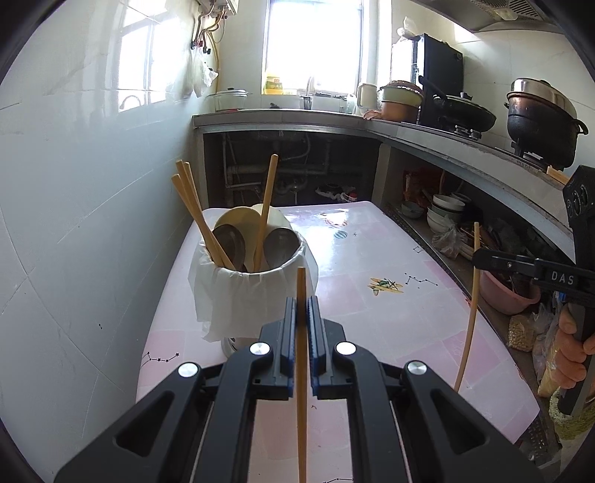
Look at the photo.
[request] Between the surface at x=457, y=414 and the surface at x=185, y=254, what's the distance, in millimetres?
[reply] approximately 526 mm
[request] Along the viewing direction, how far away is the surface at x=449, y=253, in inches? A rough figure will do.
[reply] approximately 28 in
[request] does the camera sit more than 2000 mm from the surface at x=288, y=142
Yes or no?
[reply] no
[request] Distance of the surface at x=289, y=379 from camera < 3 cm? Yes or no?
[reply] no
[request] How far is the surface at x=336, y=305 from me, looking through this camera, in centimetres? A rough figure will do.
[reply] approximately 37 cm
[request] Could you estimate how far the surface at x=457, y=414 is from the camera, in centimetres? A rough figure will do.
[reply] approximately 4 cm
